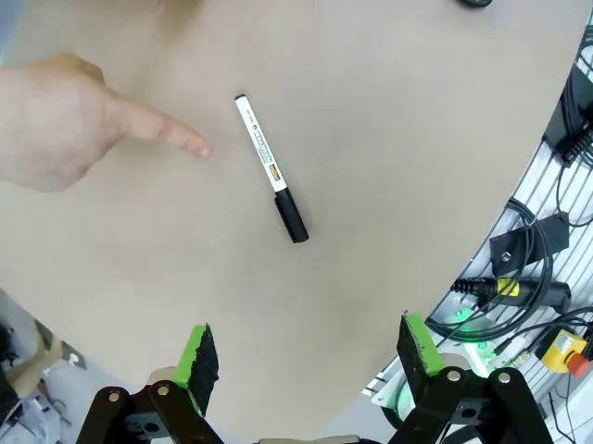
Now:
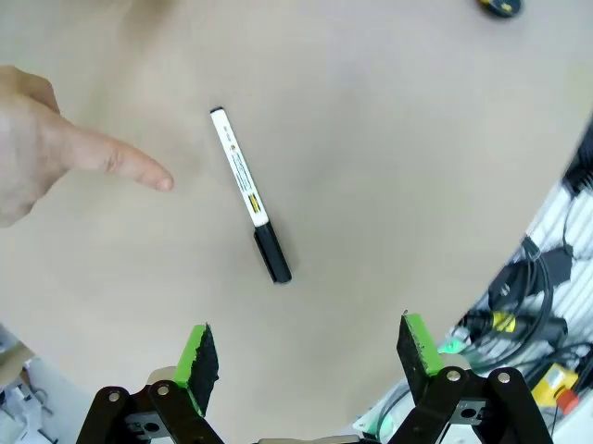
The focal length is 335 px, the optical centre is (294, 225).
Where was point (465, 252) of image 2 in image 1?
[460, 207]
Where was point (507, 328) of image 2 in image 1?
[511, 293]
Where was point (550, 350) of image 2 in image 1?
[557, 315]
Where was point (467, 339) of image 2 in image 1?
[475, 307]
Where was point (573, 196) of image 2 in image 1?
[563, 166]
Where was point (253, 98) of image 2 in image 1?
[270, 84]
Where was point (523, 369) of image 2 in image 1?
[532, 332]
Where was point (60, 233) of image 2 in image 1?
[96, 215]
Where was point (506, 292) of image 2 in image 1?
[507, 259]
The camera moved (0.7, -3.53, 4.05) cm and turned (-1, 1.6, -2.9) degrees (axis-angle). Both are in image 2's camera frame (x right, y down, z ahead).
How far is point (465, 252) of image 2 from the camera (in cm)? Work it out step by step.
Match in image 1: (460, 207)
Lens distortion: too large to triangulate
Estimated depth ≈ 24.6 cm
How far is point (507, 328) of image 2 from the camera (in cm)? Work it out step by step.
Match in image 1: (511, 293)
Lens distortion: too large to triangulate
Estimated depth ≈ 39.2 cm
